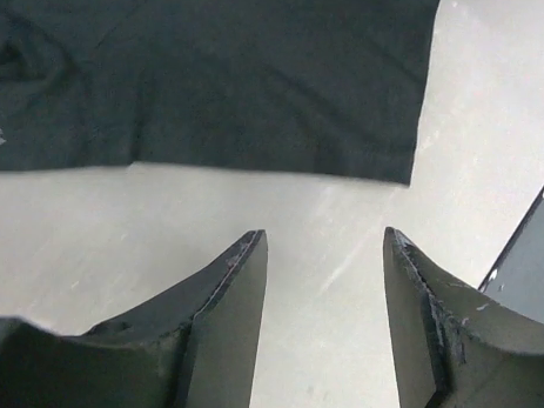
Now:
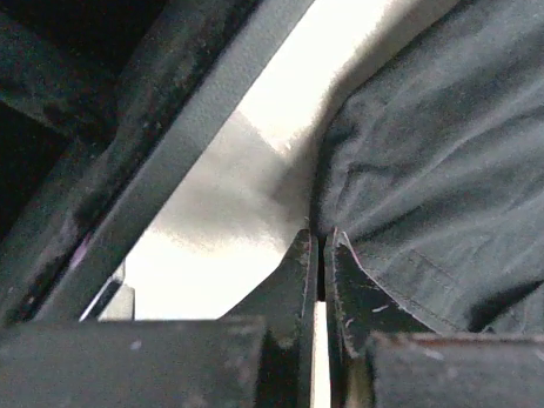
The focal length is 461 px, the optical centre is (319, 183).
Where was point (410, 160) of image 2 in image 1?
out of view
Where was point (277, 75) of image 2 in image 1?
out of view
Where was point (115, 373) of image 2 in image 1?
on the gripper
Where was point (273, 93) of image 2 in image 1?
out of view
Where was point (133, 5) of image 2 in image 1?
out of view
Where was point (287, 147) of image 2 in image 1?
out of view
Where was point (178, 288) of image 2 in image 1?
out of view
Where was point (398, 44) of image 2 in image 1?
out of view
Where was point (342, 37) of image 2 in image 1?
out of view
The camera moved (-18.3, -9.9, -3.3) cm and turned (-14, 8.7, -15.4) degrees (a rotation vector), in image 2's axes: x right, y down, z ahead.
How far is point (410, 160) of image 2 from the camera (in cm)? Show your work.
In image 1: out of view, so can't triangulate
Estimated depth ≈ 16.1 cm
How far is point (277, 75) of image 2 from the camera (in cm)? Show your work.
In image 1: out of view, so can't triangulate
Estimated depth ≈ 14.0 cm
